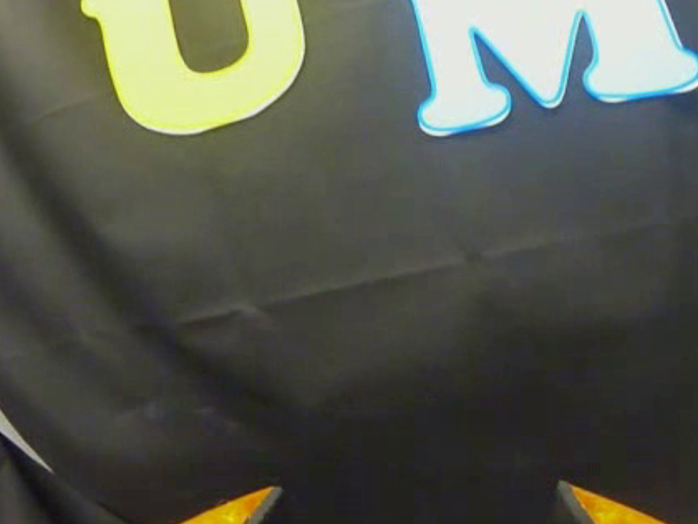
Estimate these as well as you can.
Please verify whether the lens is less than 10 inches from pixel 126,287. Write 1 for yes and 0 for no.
0
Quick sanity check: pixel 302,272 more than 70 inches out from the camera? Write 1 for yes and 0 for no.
0
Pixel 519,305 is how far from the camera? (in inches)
27.2 inches
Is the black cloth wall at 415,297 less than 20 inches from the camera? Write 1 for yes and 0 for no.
0
